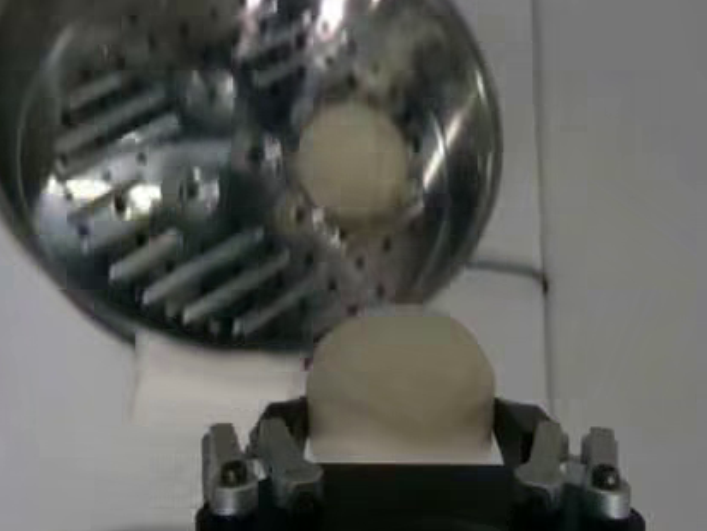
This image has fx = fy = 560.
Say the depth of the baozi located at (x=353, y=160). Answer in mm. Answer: 366 mm.
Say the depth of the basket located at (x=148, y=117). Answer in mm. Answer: 379 mm.
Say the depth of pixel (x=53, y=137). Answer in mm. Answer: 357 mm.
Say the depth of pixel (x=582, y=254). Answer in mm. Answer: 546 mm.
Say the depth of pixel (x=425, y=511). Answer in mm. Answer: 145 mm.
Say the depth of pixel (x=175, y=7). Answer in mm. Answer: 393 mm.
